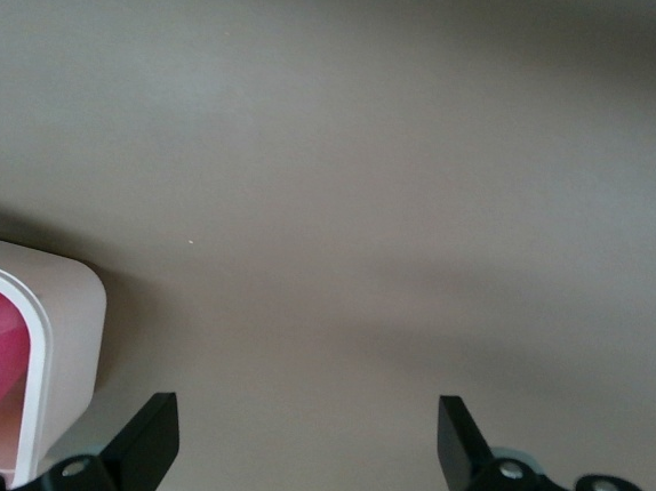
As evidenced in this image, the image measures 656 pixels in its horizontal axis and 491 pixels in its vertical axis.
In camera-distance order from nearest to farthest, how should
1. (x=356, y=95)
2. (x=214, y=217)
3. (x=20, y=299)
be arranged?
(x=20, y=299) < (x=356, y=95) < (x=214, y=217)

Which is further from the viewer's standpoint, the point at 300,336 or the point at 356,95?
the point at 300,336

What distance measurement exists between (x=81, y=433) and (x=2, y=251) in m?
0.246

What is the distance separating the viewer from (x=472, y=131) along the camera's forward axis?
1.480 ft

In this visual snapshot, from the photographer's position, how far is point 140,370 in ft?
1.702

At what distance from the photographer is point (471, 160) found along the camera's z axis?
17.95 inches

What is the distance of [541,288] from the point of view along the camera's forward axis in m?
0.471

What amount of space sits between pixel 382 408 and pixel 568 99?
38.8cm

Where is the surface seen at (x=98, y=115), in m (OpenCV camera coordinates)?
(-0.243, -0.138, 0.474)

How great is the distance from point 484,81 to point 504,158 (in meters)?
0.081

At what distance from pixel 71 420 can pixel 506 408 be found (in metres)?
0.470

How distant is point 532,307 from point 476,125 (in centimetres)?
20.7

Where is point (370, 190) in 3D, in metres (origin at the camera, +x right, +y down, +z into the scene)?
(0.046, -0.059, 0.468)

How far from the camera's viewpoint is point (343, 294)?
488mm

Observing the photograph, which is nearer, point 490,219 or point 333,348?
point 490,219

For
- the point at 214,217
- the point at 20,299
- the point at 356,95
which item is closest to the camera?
the point at 20,299

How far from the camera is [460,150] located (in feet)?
1.493

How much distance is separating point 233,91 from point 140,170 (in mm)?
132

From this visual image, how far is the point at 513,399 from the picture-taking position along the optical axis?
493 mm

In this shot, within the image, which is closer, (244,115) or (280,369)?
(244,115)

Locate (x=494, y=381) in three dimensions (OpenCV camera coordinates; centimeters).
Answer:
(18.8, 15.4, 49.1)

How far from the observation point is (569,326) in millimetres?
476

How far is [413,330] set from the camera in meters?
0.489
